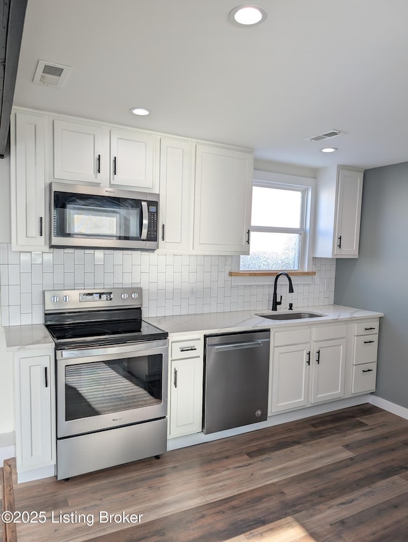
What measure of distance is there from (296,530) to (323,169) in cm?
321

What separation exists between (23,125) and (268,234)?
95.7 inches

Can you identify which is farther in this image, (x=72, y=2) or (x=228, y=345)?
(x=228, y=345)

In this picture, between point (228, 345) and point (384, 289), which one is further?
point (384, 289)

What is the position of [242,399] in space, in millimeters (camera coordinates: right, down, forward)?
(303, 1009, 2982)

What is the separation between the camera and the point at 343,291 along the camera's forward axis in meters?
4.27

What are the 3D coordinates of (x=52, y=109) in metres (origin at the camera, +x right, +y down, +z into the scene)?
(-0.97, -1.04, 2.44)

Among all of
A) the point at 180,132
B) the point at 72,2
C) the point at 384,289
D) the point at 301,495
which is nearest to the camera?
the point at 72,2

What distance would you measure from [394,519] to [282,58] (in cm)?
251

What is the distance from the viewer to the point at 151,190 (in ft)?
9.45

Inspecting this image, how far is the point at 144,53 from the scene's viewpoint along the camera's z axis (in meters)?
1.70

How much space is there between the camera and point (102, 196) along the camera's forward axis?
2617 mm

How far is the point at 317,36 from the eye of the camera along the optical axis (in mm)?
1530

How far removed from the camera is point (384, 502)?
2305 millimetres

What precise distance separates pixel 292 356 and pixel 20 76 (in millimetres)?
2773

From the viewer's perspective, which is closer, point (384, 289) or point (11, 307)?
point (11, 307)

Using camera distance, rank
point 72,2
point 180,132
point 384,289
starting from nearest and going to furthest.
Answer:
point 72,2
point 180,132
point 384,289

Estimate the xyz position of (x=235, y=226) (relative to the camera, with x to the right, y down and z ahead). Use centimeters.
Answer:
(27, -38, 327)

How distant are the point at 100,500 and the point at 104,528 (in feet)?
0.74

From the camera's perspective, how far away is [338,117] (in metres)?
2.42

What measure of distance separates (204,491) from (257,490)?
337 mm

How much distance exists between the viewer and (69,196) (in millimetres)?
2514

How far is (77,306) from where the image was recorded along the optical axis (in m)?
2.83
